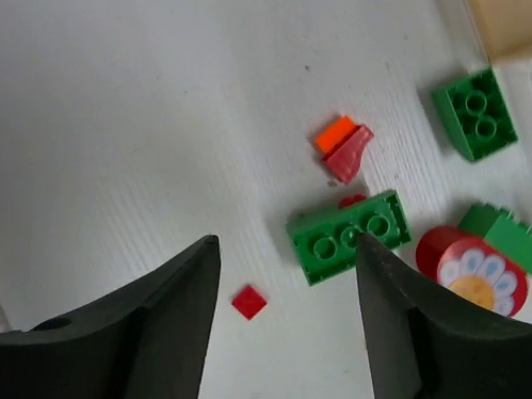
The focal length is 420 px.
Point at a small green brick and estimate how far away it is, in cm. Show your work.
Position in the image: (486, 222)
Opposite edges: (499, 252), (519, 222)
Span in the image = sqrt((519 - 499)^2 + (252 - 222)^2) = 36 px
Real span ≈ 2.1 cm
Distance = focal length * real span / span in the image = 420 * 2.1 / 36 = 24.5 cm
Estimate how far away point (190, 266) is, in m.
0.112
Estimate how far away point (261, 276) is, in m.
0.258
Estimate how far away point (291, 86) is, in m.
0.245
